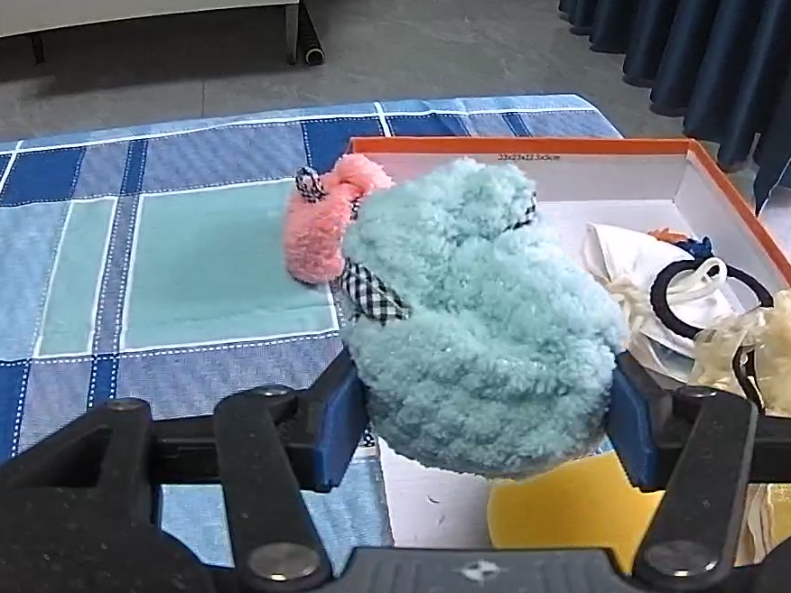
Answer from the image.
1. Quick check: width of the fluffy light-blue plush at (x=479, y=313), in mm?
That'd be about 48 mm.
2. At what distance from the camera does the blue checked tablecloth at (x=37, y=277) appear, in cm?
31.4 cm or so.
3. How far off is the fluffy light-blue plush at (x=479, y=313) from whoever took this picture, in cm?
Approximately 12.6 cm.
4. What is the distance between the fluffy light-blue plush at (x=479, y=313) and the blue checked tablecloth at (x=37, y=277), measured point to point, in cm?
Around 31.2 cm.
